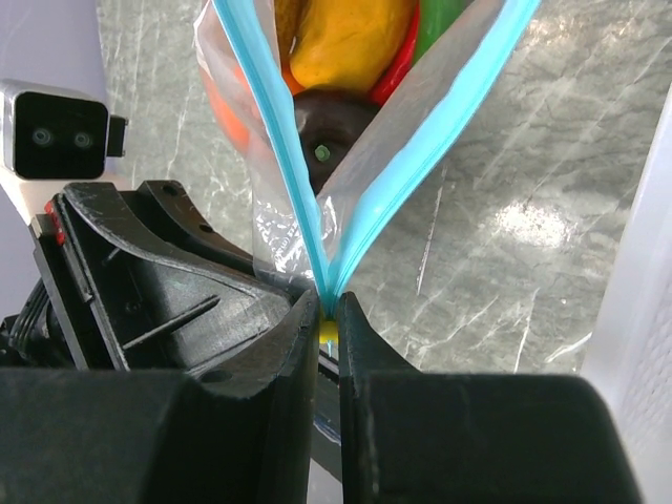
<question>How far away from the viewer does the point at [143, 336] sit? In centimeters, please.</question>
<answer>Looks like 16.7 centimeters.</answer>
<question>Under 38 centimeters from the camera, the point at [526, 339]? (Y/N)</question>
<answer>Y</answer>
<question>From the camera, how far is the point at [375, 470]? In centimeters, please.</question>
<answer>2.9 centimeters or so.</answer>
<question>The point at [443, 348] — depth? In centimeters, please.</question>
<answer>Approximately 30.7 centimeters.</answer>
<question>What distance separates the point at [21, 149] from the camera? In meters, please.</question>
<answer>Estimated at 0.186 meters.</answer>
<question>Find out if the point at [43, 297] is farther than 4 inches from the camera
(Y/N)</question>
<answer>Y</answer>
